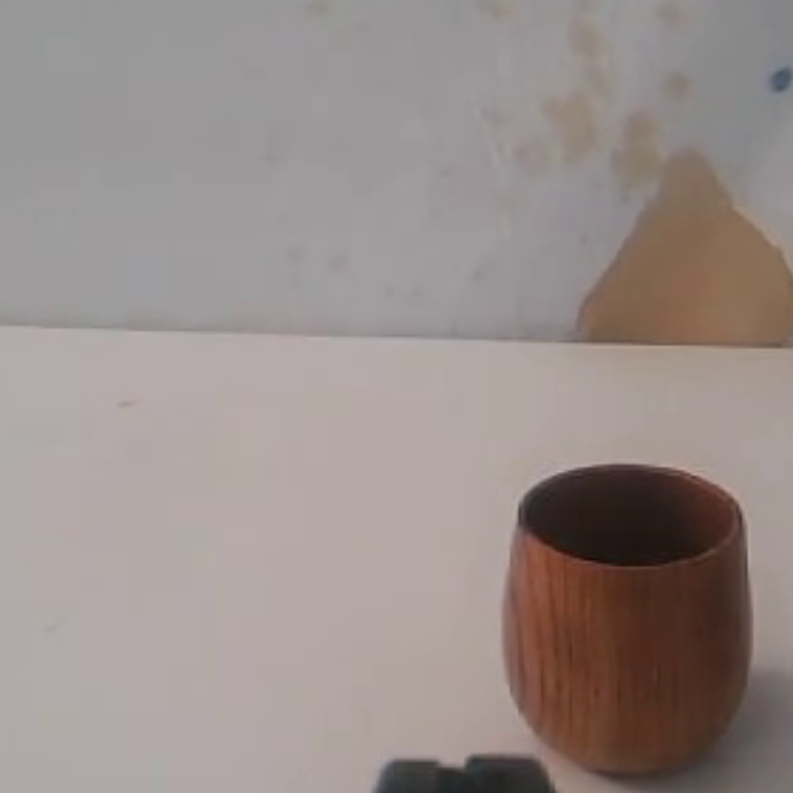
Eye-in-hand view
width of the wooden cup @ column 627, row 590 in scene: 7.0 cm.
the wooden cup @ column 627, row 590 range from camera: 37.6 cm.
